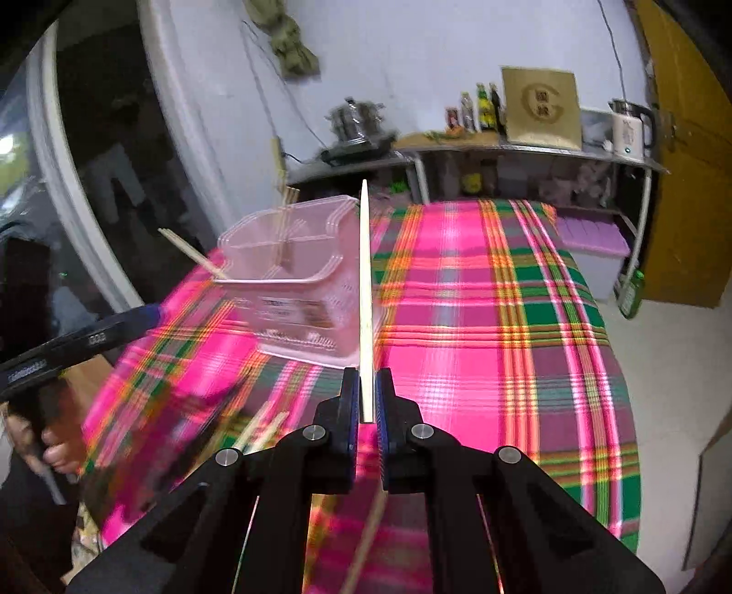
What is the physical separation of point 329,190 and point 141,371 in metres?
1.27

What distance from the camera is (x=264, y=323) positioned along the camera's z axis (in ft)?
0.93

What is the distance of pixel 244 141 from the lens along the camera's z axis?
1086 mm

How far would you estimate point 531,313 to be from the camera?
10.23 inches

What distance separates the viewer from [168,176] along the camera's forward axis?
2205mm

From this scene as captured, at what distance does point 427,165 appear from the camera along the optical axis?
3.611 feet

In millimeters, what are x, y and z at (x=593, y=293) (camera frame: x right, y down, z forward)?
(1084, -62, 1007)

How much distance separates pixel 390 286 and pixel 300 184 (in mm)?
1290

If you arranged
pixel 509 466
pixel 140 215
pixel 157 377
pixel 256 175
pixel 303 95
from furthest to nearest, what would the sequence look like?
pixel 140 215
pixel 303 95
pixel 256 175
pixel 157 377
pixel 509 466

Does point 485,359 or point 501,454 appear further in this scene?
point 485,359

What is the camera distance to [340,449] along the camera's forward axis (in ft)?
0.24

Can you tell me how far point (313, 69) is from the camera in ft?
3.85

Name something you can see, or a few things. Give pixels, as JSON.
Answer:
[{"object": "single chopstick", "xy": [364, 293]}, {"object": "blurred holder", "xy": [293, 274]}]

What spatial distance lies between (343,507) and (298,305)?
0.17 metres

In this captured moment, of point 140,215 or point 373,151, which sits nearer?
point 373,151

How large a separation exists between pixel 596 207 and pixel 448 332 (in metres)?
1.37

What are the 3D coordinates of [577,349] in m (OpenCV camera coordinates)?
(0.201, 0.041, 0.208)

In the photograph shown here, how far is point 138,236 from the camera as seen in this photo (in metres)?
2.09
